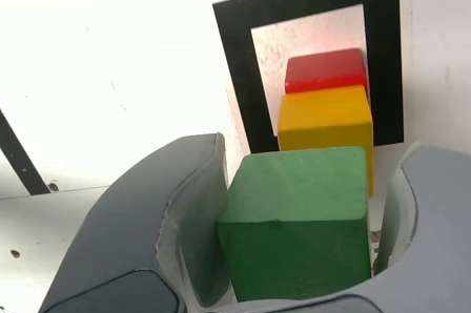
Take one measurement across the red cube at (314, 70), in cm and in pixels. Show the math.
Real size ≈ 4.2 cm
Endpoints: (286, 70), (366, 70)
Size in the image = 366 − 286 = 80 px
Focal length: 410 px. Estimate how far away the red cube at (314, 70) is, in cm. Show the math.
Distance = focal length × real size / size in the image = 410 × 4.2 / 80 = 21.5 cm
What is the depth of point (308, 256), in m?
0.107
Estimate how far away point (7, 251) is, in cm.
38.4
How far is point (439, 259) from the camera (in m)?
0.066
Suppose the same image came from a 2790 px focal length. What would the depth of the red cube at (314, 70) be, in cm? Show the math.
Distance = focal length × real size / size in the image = 2790 × 4.2 / 80 = 146.5 cm
